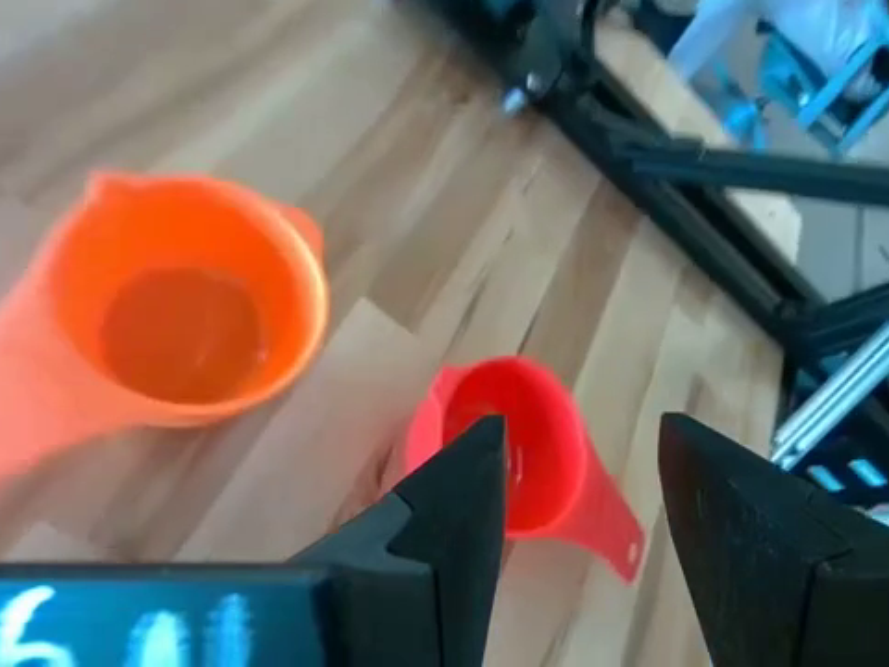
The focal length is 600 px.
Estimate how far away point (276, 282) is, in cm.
24.6
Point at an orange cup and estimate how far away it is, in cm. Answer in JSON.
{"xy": [154, 327], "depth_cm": 23.6}
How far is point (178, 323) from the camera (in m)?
0.241
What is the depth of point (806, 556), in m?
0.061
